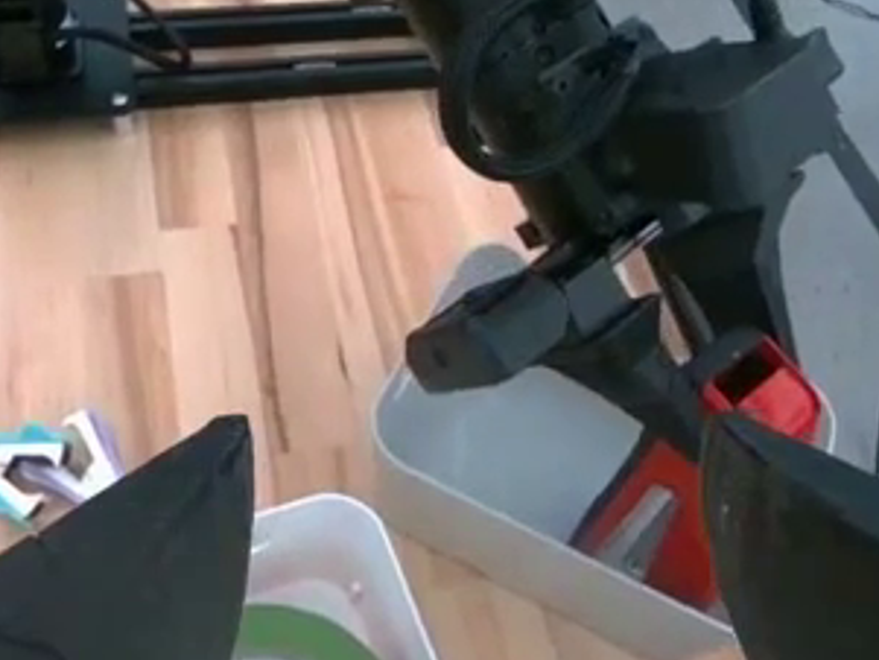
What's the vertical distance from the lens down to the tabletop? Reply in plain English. It's 452 mm up.
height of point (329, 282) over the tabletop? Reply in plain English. It's 0 mm up.
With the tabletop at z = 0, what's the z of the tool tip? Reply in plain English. The drop is 354 mm.
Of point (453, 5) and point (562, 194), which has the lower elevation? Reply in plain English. Point (562, 194) is lower.
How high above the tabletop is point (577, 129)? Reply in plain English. Its height is 249 mm.
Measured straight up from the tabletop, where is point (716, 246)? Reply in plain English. Its height is 199 mm.
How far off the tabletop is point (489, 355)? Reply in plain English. Its height is 222 mm.
